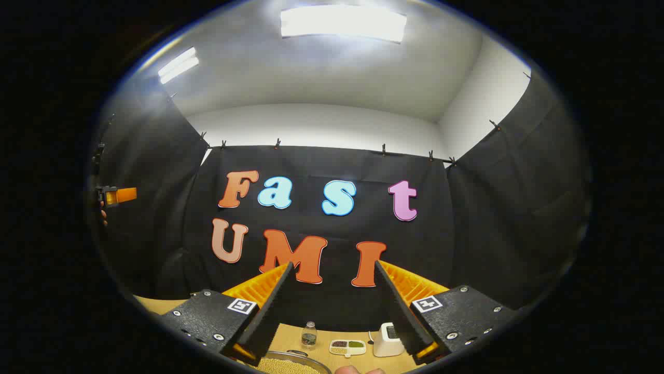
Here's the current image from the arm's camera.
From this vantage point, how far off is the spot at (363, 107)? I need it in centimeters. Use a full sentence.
Relative to the camera, the spot at (363, 107) sits at a depth of 186.1 cm.
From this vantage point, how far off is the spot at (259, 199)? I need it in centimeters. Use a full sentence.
Relative to the camera, the spot at (259, 199) sits at a depth of 88.4 cm.
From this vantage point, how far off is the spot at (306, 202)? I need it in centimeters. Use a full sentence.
Relative to the camera, the spot at (306, 202) sits at a depth of 87.8 cm.
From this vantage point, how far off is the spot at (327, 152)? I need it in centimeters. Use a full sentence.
Relative to the camera, the spot at (327, 152) sits at a depth of 99.4 cm.
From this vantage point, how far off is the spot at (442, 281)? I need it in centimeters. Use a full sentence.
Relative to the camera, the spot at (442, 281) sits at a depth of 66.8 cm.
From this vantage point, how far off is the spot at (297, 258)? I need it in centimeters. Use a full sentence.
Relative to the camera, the spot at (297, 258) sits at a depth of 77.0 cm.
